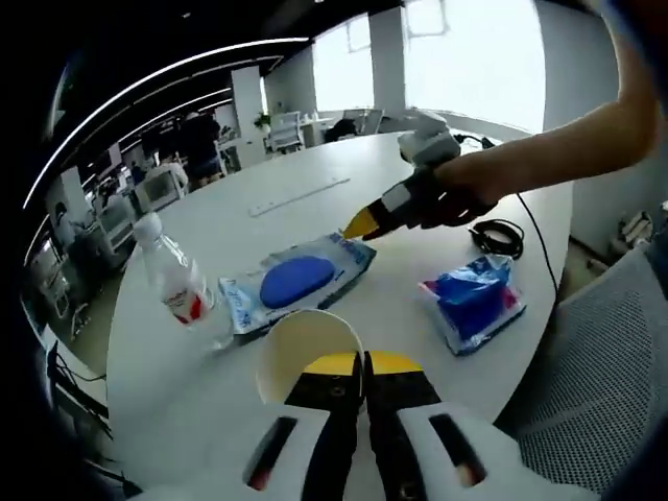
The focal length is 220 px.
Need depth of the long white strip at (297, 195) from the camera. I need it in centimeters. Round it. 55 cm.
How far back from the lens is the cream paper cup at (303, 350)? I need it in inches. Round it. 5 in.
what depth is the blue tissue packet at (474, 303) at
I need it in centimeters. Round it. 21 cm.
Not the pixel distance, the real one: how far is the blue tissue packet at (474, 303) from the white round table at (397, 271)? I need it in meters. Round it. 0.12 m.
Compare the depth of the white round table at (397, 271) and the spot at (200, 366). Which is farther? The white round table at (397, 271).
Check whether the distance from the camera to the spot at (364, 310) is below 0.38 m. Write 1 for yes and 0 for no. 1
